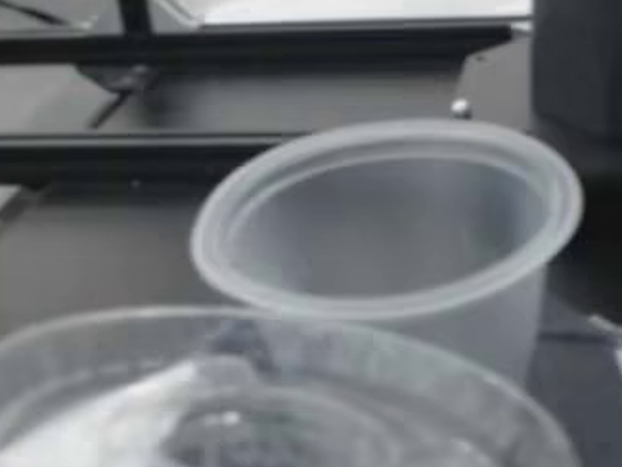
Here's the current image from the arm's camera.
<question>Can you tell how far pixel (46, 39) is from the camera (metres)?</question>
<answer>approx. 0.825 m</answer>
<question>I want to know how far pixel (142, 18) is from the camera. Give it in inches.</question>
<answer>approx. 31.6 in</answer>
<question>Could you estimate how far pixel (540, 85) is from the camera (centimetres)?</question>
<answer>approx. 56.8 cm</answer>
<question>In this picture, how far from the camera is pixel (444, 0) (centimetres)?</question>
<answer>approx. 82.1 cm</answer>
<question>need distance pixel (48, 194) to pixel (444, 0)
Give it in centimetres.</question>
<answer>approx. 32.3 cm</answer>
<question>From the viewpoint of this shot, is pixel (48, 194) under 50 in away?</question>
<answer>yes</answer>
